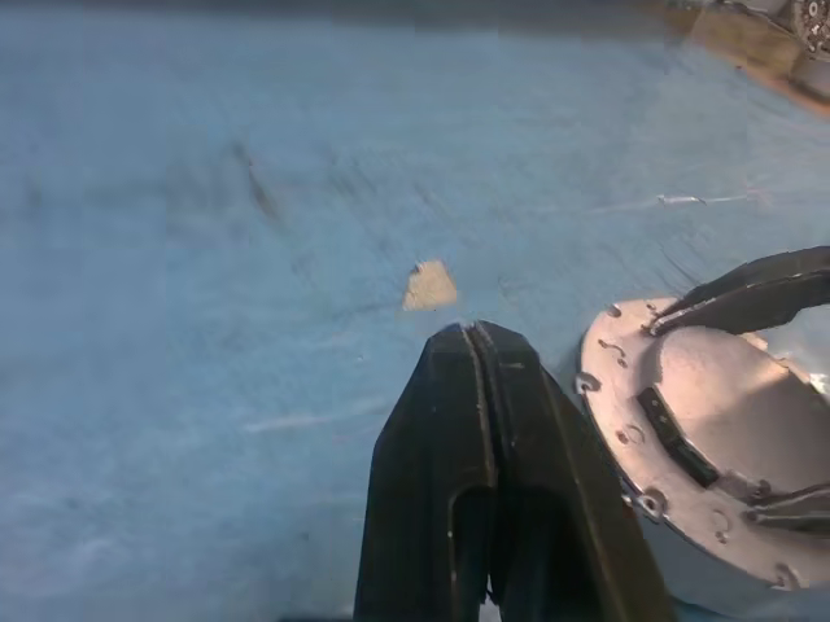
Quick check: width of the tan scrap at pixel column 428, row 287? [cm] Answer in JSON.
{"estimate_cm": 2.2}
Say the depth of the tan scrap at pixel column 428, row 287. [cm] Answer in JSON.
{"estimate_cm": 21.8}
